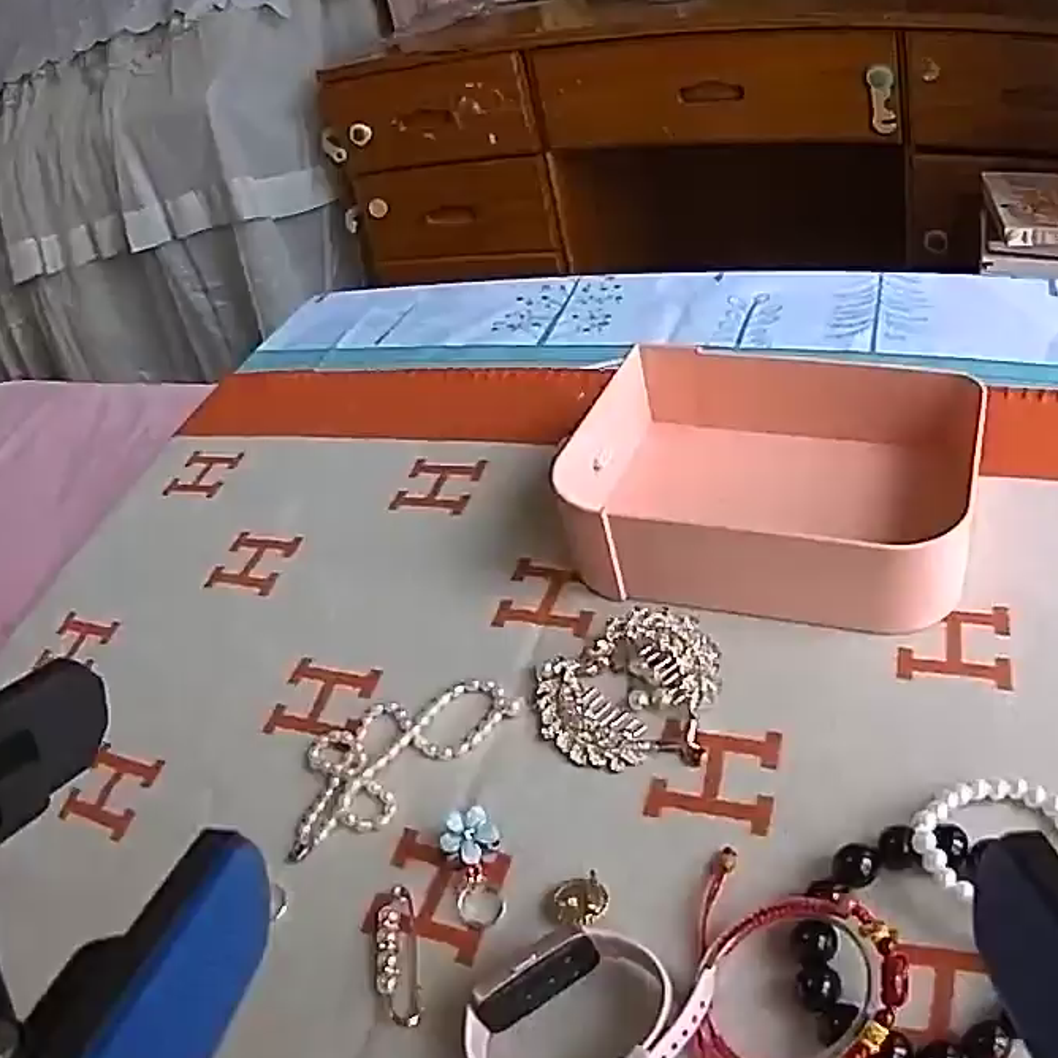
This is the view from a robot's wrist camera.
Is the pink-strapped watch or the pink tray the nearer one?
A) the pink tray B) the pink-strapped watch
B) the pink-strapped watch
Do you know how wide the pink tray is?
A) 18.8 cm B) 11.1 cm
A) 18.8 cm
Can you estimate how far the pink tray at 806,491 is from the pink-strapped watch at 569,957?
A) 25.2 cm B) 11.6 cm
A) 25.2 cm
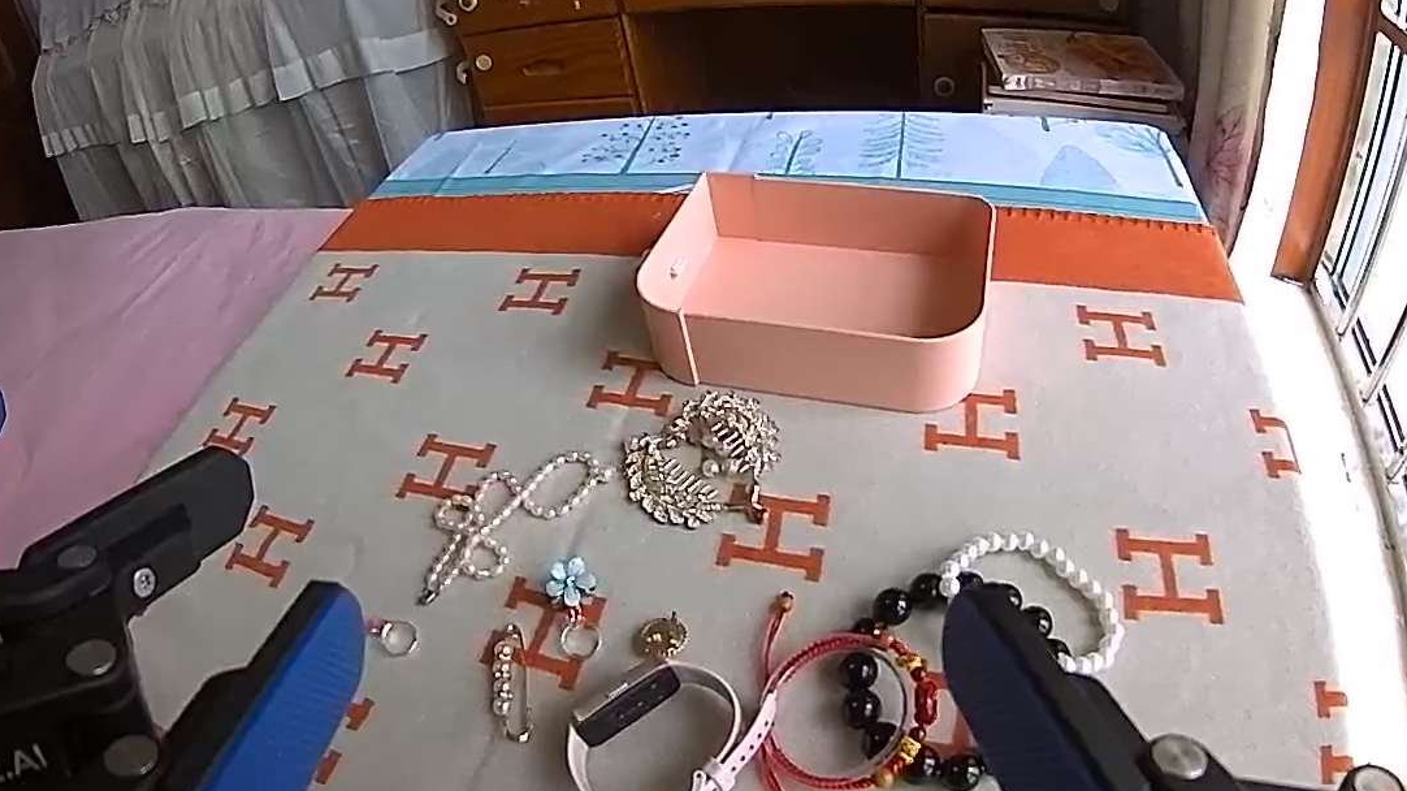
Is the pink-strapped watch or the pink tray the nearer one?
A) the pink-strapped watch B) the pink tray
A) the pink-strapped watch
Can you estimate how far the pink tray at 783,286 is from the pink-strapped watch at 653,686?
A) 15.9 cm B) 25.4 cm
B) 25.4 cm
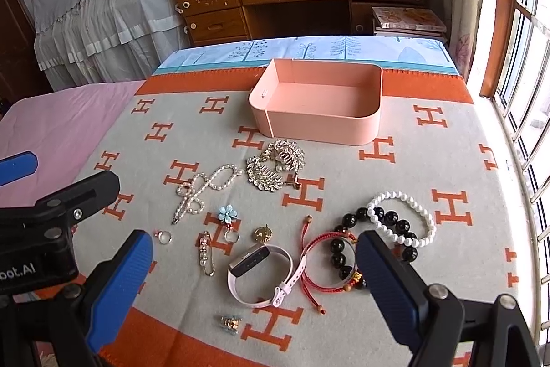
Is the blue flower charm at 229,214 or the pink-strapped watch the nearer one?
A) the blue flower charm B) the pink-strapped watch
B) the pink-strapped watch
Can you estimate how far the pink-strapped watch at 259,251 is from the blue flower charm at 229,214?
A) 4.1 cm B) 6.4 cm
B) 6.4 cm
